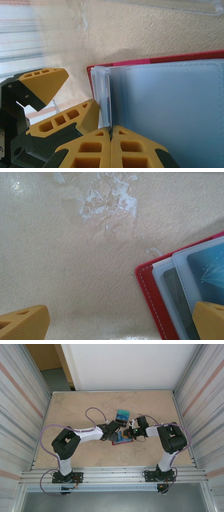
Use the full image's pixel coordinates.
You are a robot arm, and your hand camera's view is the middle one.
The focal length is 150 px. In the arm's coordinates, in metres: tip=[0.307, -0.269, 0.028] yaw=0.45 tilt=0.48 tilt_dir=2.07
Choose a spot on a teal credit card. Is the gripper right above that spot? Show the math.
Teal credit card: pixel (215, 266)
Spot straight below the gripper: (119, 304)
Offset right in the picture ≈ 0.059 m
Offset up in the picture ≈ 0.028 m
Picture right, in the arm's axes = (cos(yaw), sin(yaw)) = (cos(0.45), sin(0.45)) = (0.900, 0.435)
Picture up, in the arm's axes = (-sin(yaw), cos(yaw)) = (-0.435, 0.900)
Move = offset right · picture right + offset up · picture up = 0.059 · (0.900, 0.435) + 0.028 · (-0.435, 0.900) = (0.041, 0.051) m
Goal = tip + move = (0.307, -0.269) + (0.041, 0.051) = (0.348, -0.218) m
Distance to move = √(0.041² + 0.051²) = 0.065 m
Lined up (within 0.02 m)? 0.065 ≥ 0.02, so no
